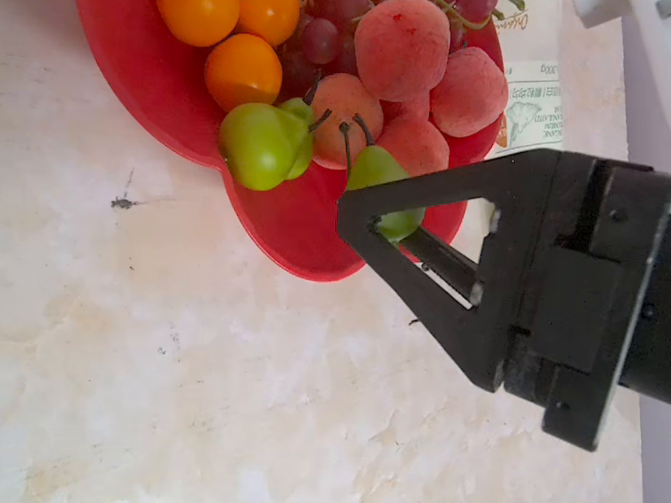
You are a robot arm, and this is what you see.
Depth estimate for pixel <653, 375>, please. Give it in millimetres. It's about 150 millimetres away.
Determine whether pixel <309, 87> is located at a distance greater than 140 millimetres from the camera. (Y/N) Y
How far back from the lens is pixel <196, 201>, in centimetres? 24.0 centimetres from the camera.
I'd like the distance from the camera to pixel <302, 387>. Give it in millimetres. 280 millimetres or so.
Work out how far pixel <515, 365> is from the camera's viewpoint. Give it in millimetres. The camera is 154 millimetres from pixel <515, 365>.
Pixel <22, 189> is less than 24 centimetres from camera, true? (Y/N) Y
